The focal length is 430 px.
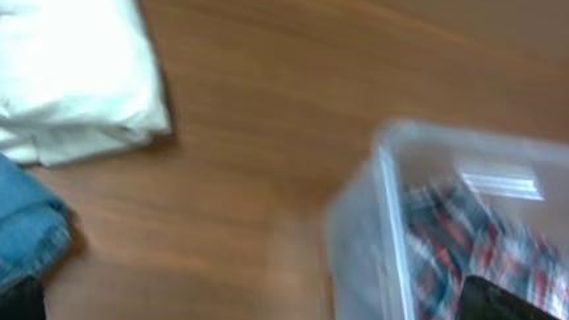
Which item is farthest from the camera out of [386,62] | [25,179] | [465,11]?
[465,11]

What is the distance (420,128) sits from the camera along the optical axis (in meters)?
0.329

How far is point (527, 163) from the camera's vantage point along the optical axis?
37.9cm

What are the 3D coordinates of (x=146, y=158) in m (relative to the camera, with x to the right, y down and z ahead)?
(-0.125, -0.001, 0.381)

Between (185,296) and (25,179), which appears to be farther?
(185,296)

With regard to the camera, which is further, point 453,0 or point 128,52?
point 453,0

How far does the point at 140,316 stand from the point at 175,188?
0.109m

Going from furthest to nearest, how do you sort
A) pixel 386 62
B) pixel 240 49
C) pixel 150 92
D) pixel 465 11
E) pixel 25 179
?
pixel 465 11, pixel 386 62, pixel 240 49, pixel 150 92, pixel 25 179

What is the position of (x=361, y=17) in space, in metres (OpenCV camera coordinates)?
(0.097, -0.181, 0.546)

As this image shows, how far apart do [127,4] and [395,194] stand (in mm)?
285

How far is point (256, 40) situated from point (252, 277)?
0.258m

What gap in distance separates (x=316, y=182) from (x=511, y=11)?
35.9 cm

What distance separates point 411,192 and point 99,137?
0.264 m

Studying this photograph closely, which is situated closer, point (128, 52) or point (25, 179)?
point (25, 179)

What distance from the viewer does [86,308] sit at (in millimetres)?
320

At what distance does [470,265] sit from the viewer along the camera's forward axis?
362 millimetres

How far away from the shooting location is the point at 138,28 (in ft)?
1.228

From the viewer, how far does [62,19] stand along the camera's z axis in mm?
338

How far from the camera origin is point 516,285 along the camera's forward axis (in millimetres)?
375

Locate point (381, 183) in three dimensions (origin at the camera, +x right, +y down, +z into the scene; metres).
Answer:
(0.066, 0.016, 0.301)

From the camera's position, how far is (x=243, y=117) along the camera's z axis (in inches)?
16.98

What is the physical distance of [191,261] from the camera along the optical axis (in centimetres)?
36.0

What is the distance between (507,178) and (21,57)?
1.374 ft
